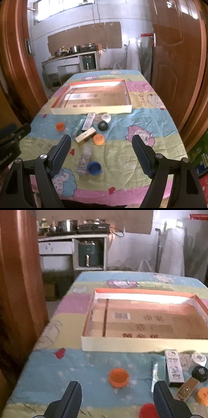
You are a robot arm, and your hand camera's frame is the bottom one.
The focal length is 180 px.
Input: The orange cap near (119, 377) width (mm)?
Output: 32 mm
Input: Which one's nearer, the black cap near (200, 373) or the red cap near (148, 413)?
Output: The red cap
